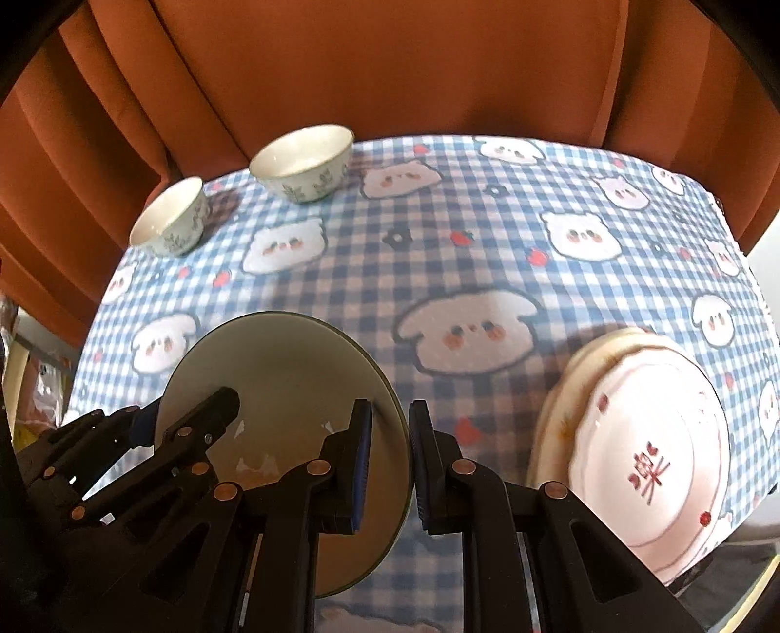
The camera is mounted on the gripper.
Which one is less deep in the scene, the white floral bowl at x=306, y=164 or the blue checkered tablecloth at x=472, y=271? The blue checkered tablecloth, by the look of it.
